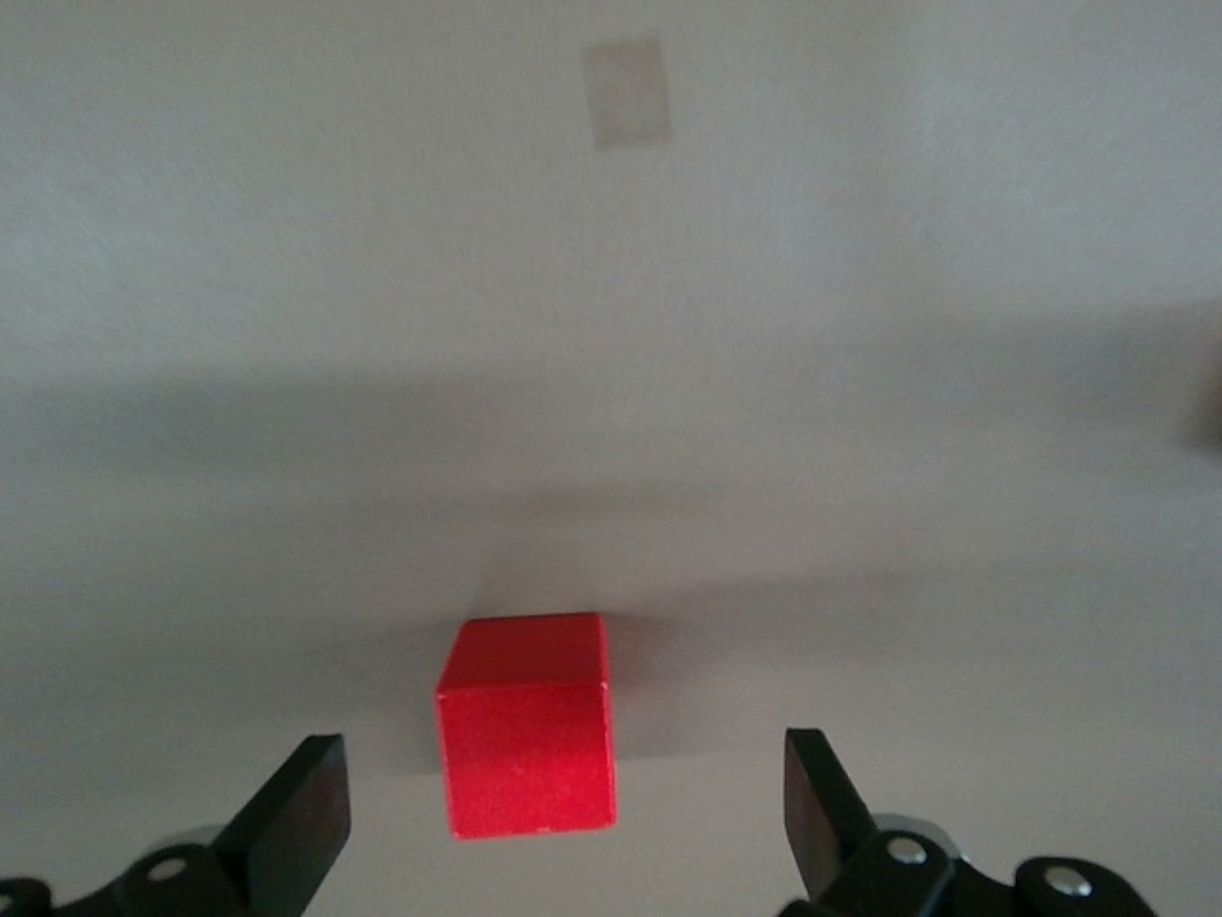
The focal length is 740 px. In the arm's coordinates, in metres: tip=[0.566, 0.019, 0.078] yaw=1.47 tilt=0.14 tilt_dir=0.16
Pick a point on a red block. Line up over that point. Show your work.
Red block: at (524, 688)
Spot straight below the gripper: (577, 596)
Offset right in the picture ≈ -0.014 m
Offset up in the picture ≈ -0.009 m
Picture right, in the arm's axes = (cos(yaw), sin(yaw)) = (cos(1.47), sin(1.47)) = (0.101, 0.995)
Picture up, in the arm's axes = (-sin(yaw), cos(yaw)) = (-0.995, 0.101)
Move = offset right × picture right + offset up × picture up = -0.014 × (0.101, 0.995) + (-0.009) × (-0.995, 0.101) = (0.008, -0.015) m
Goal = tip + move = (0.566, 0.019) + (0.008, -0.015) = (0.574, 0.004) m
Length of the move = √(0.008² + (-0.015)²) = 0.017 m
Already lined up (within 0.02 m)? 0.017 < 0.02, so yes
